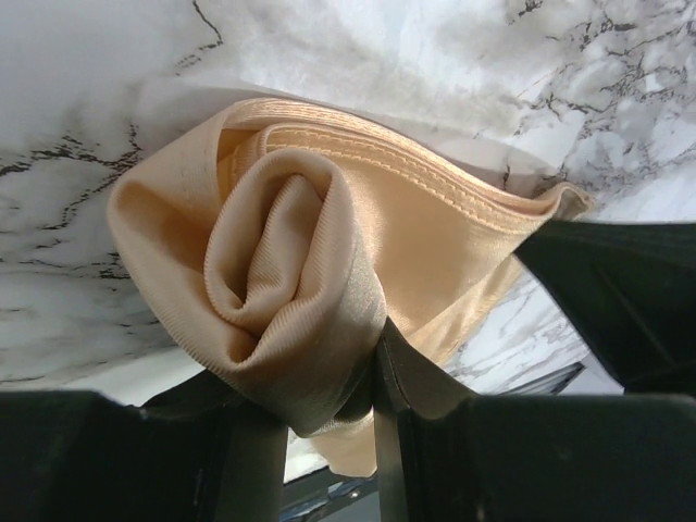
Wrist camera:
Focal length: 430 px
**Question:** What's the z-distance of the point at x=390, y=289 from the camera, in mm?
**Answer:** 169 mm

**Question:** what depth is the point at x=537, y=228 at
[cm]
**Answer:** 18 cm

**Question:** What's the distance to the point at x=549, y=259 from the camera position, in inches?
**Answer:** 7 in

